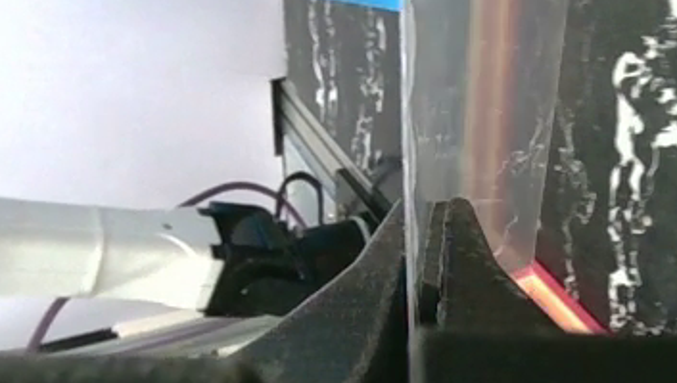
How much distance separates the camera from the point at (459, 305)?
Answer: 9.2 cm
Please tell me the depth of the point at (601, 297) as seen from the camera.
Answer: 40.2 cm
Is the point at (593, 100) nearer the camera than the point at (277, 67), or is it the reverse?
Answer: the point at (593, 100)
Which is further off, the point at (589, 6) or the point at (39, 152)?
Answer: the point at (39, 152)
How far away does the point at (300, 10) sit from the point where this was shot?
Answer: 81.8 cm
